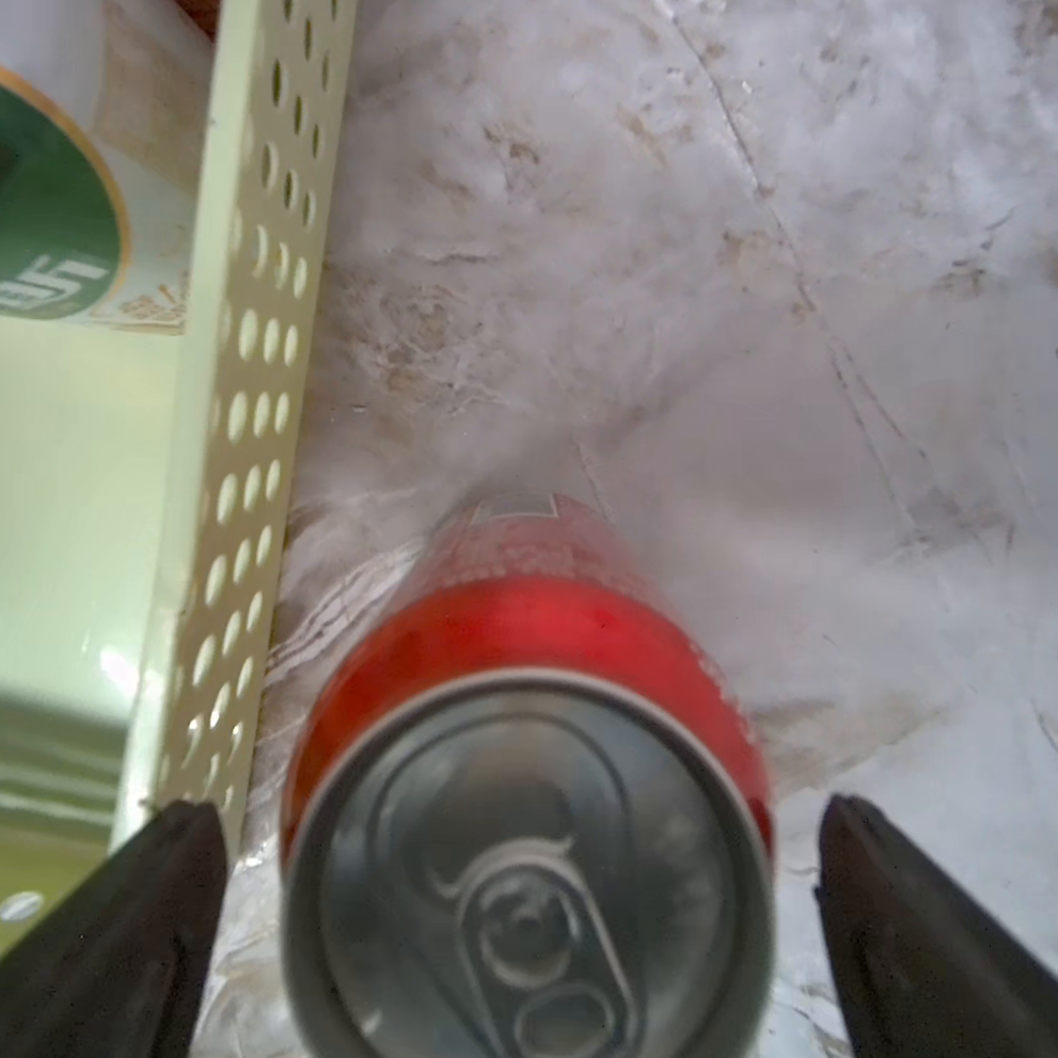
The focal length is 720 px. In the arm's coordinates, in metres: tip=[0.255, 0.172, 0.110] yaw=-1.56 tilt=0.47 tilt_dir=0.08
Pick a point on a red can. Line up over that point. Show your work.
Red can: pixel (525, 810)
Going straight down, the gripper lands at: (525, 837)
Gap right in the picture ≈ 0.001 m
Gap up in the picture ≈ 0.011 m
Picture right, in the arm's axes = (cos(yaw), sin(yaw)) = (cos(-1.56), sin(-1.56)) = (0.011, -1.000)
Picture up, in the arm's axes = (-sin(yaw), cos(yaw)) = (1.000, 0.011)
Move = gap right × picture right + gap up × picture up = 0.001 × (0.011, -1.000) + 0.011 × (1.000, 0.011) = (0.011, -0.001) m
New position = tip + move = (0.255, 0.172) + (0.011, -0.001) = (0.266, 0.171) m
Length of the move = √(0.011² + (-0.001)²) = 0.011 m
Lined up to begin with (within 0.02 m)? 0.011 < 0.02, so yes
